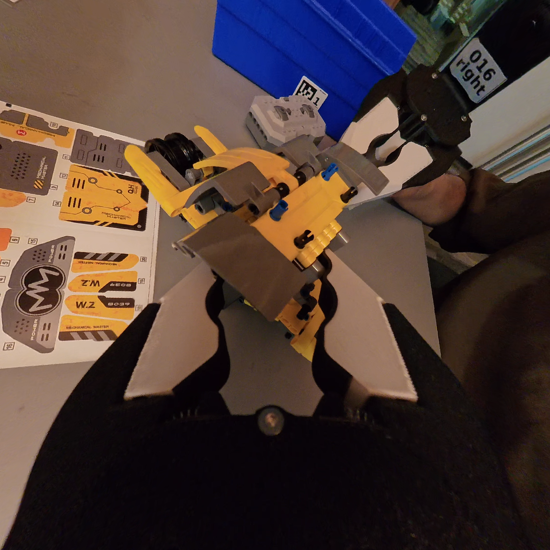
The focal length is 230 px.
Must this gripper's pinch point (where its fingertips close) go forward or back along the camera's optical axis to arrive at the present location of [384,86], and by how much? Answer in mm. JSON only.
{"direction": "forward", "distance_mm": 34}

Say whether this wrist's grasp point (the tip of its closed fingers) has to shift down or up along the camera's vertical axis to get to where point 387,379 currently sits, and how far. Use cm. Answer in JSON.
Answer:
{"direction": "down", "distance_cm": 4.4}

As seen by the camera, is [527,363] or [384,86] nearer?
[384,86]

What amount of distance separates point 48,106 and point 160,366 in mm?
254

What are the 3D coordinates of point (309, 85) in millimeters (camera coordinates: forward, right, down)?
(302, 45, -248)

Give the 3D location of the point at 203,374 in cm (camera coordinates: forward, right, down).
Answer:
(6.6, -2.1, 2.9)

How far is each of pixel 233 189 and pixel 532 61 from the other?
217 millimetres

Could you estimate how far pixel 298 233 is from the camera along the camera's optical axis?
0.109 meters

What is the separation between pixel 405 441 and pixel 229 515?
0.039 m

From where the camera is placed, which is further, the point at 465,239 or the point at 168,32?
the point at 465,239

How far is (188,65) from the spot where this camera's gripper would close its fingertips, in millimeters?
282

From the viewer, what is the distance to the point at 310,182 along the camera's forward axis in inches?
4.77

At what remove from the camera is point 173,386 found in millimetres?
63

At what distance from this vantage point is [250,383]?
19.2cm

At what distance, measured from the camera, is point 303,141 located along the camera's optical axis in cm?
13.9

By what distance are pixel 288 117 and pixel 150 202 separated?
184 mm

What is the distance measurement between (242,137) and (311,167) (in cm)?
19.0

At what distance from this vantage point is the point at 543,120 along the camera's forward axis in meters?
2.118

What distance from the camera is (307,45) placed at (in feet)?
0.866

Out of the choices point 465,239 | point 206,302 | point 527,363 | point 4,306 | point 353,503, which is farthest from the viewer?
point 465,239

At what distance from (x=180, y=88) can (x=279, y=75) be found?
5.10 inches

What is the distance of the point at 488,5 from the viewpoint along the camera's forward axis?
2993mm

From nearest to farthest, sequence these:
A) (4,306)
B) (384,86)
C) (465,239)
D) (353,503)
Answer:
1. (353,503)
2. (4,306)
3. (384,86)
4. (465,239)

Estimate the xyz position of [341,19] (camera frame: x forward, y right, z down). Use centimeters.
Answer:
(37.6, 10.8, -41.5)

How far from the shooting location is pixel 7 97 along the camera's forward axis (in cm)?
17.6

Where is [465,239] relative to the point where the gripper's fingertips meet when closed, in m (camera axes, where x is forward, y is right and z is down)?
(0.232, 0.317, -0.044)

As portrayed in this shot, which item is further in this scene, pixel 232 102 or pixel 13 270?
pixel 232 102
